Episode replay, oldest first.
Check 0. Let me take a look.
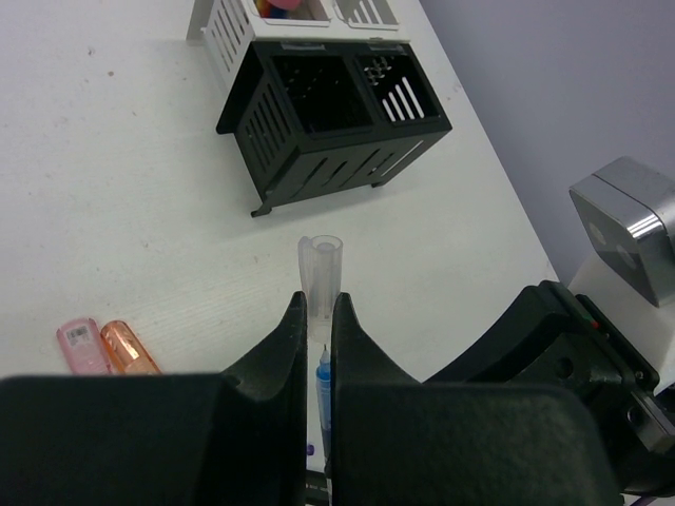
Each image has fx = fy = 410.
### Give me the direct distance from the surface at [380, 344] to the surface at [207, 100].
Roughly 328 mm in a straight line.

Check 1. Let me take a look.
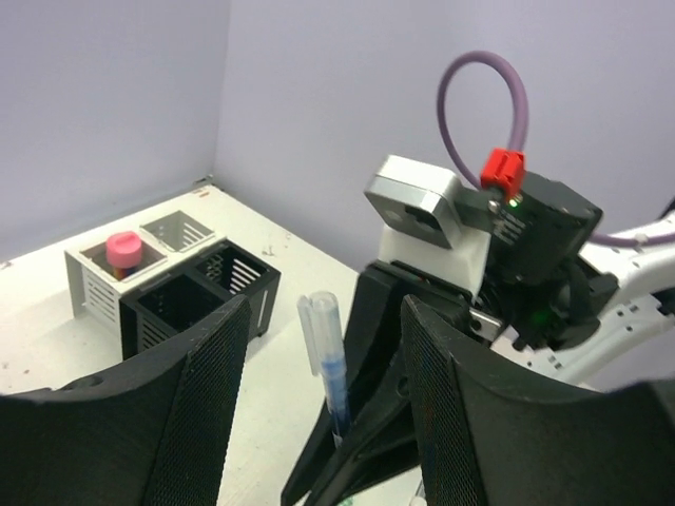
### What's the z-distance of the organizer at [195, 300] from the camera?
Somewhere near 565 mm.

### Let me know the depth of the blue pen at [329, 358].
The camera is 163 mm from the blue pen at [329, 358].

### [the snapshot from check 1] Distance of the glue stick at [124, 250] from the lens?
Its depth is about 529 mm.

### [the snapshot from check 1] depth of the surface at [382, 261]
It's about 235 mm away.

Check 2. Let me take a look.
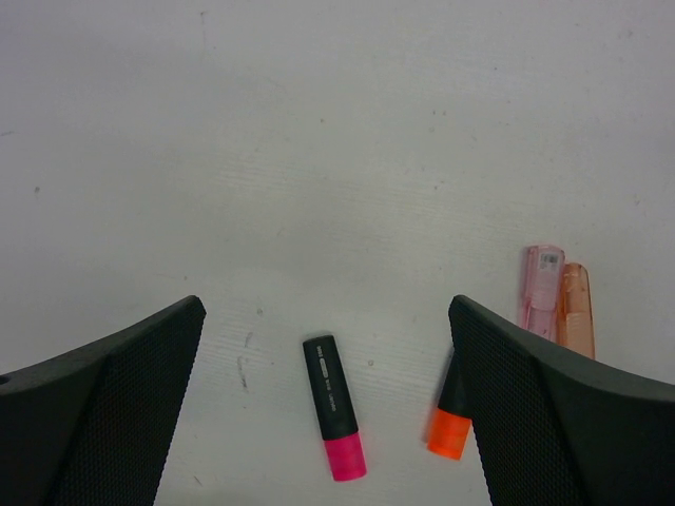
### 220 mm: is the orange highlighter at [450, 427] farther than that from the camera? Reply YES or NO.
YES

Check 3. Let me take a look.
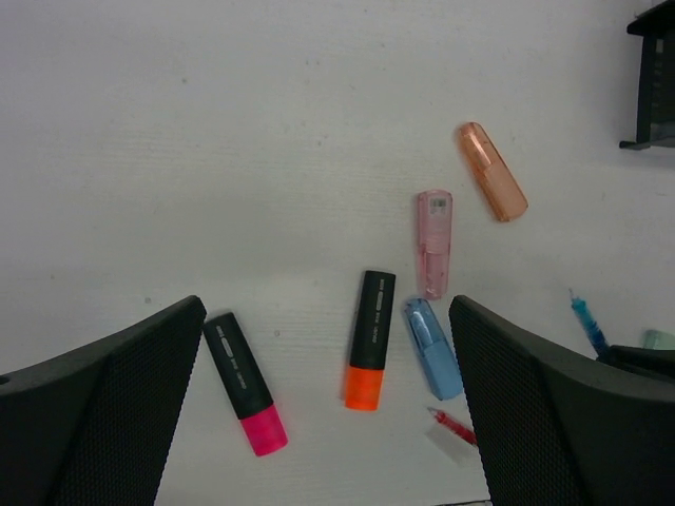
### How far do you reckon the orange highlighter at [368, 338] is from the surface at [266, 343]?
Estimated: 75 mm.

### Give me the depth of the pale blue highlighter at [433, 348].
318 mm, roughly.

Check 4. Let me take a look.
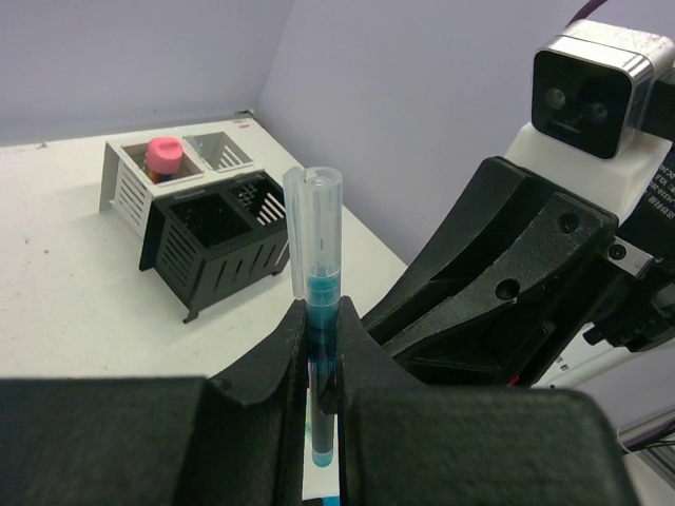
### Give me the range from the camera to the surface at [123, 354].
The surface at [123, 354] sits about 481 mm away.

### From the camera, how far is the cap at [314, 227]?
I'd estimate 107 mm.

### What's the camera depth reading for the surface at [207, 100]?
Close to 893 mm.

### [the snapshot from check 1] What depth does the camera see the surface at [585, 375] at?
472 mm.

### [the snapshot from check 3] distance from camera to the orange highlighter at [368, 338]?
Roughly 305 mm.

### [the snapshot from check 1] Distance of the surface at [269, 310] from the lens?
643 mm or so.

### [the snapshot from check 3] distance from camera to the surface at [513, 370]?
95 mm.

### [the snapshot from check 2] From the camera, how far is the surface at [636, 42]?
326 mm from the camera.

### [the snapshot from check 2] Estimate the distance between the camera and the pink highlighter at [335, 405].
That's 297 mm.

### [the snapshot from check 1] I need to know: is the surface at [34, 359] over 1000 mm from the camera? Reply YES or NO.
NO

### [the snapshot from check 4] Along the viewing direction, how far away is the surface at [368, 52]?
808 mm from the camera.

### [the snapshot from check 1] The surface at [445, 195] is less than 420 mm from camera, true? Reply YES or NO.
YES

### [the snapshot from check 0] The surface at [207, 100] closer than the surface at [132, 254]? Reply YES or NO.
NO

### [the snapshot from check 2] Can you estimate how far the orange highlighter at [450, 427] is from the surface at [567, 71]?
Roughly 291 mm in a straight line.

